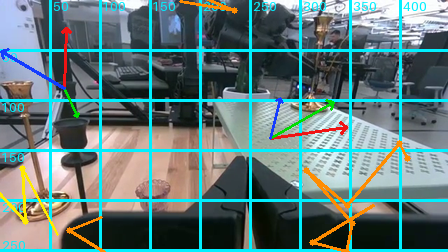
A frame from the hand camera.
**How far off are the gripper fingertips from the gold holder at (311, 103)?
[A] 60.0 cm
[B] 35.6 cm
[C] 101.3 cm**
[B] 35.6 cm

